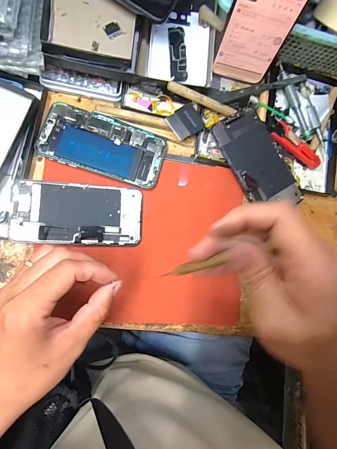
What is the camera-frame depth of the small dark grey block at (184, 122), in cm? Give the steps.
Edge pixels: (172, 131), (199, 112)
True size across the line of sight ≈ 4.2 cm
Apparent size = sqrt((199 - 172)^2 + (131 - 112)^2) = 33 px
Focal length ≈ 260 px
Depth = focal length * true size / apparent size = 260 * 4.2 / 33 = 33.1 cm
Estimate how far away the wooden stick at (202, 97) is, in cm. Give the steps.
Edge pixels: (167, 84), (233, 114)
True size across the line of sight ≈ 9.3 cm
Apparent size = sqrt((233 - 167)^2 + (114 - 84)^2) = 72 px
Depth = focal length * true size / apparent size = 260 * 9.3 / 72 = 33.6 cm
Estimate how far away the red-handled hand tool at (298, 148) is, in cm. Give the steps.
Edge pixels: (278, 123), (320, 164)
True size across the line of sight ≈ 8.3 cm
Apparent size = sqrt((320 - 278)^2 + (164 - 123)^2) = 59 px
Depth = focal length * true size / apparent size = 260 * 8.3 / 59 = 36.6 cm
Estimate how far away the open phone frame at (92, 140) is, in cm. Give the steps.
Edge pixels: (42, 126), (161, 163)
True size across the line of sight ≈ 15.5 cm
Apparent size = sqrt((161 - 42)^2 + (163 - 126)^2) = 125 px
Depth = focal length * true size / apparent size = 260 * 15.5 / 125 = 32.2 cm
